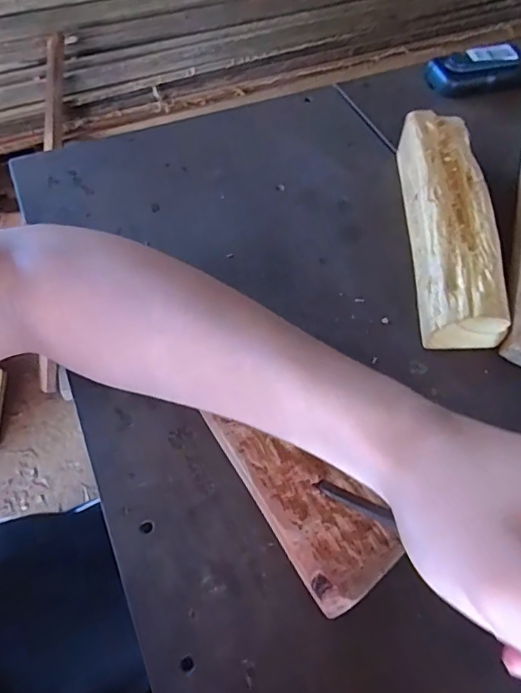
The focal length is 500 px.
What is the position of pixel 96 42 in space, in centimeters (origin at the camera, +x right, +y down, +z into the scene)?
(-37.6, -70.2, 116.6)

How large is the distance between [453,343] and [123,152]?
0.32 m

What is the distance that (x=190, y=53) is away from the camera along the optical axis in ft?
3.85

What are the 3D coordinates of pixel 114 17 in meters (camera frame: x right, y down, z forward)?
(-0.329, -0.748, 1.147)

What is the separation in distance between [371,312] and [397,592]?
18.2cm

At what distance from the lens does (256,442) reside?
11.18 inches

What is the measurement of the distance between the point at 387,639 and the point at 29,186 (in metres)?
0.43

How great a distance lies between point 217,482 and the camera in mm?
297

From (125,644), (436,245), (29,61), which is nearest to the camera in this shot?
(436,245)

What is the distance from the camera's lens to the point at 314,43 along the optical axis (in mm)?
1222

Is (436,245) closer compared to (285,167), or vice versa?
(436,245)

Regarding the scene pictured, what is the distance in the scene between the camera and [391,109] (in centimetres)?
49.0

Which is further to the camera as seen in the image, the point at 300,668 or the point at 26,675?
the point at 26,675

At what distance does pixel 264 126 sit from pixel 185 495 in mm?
329

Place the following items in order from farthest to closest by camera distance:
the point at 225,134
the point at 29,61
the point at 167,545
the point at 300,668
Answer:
1. the point at 29,61
2. the point at 225,134
3. the point at 167,545
4. the point at 300,668

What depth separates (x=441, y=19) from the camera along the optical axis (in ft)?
4.12

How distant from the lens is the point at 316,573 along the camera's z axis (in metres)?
0.25

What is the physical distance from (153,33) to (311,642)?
1318 mm

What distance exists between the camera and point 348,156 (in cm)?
44.2

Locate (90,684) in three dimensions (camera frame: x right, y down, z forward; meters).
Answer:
(-0.126, 0.252, 0.385)

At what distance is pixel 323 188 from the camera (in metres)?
0.42

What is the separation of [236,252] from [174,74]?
3.152ft

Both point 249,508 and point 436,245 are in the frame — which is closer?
point 249,508
